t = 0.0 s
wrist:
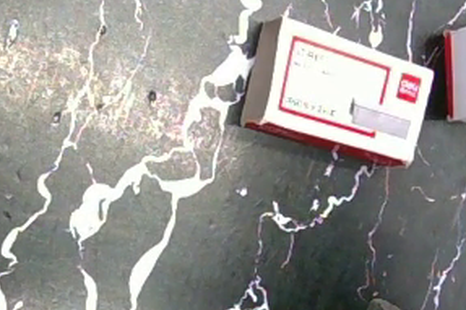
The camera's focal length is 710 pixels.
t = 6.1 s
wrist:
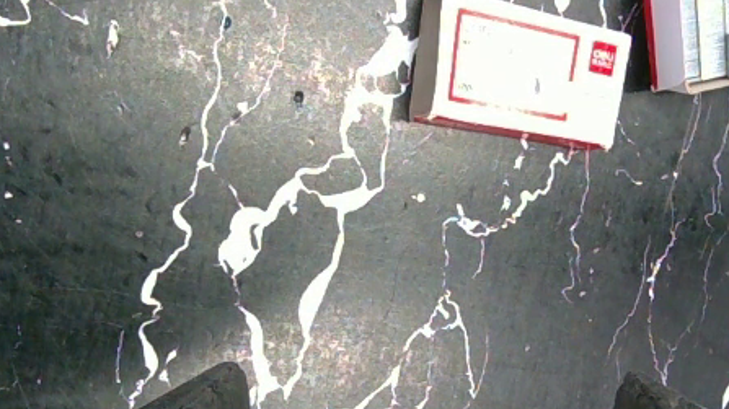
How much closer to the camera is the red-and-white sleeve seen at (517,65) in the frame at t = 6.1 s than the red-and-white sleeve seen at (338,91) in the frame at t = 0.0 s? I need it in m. 0.037 metres
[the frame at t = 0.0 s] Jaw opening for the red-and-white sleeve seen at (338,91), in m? 0.038 metres
